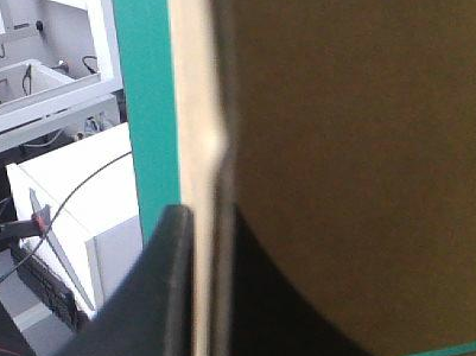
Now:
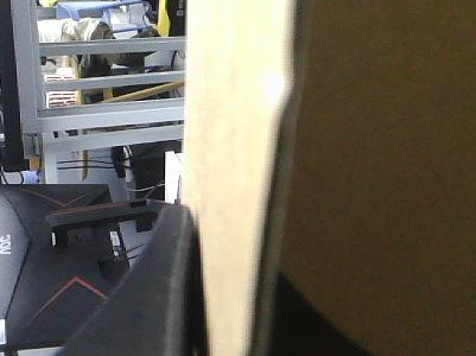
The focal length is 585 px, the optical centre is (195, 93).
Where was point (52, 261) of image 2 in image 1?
out of view
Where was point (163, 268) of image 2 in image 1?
on the gripper
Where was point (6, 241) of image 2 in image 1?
out of view
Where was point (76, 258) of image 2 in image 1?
out of view
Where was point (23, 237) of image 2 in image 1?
out of view
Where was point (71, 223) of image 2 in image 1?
out of view
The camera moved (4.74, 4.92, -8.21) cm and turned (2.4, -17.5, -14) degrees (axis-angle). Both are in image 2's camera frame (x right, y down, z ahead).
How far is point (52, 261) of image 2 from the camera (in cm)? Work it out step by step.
Same point in image 1: out of view, so can't triangulate
Estimated depth: about 222.1 cm
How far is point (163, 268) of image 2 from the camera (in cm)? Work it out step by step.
Same point in image 1: it moves with the camera, so can't triangulate
Estimated depth: about 8.9 cm
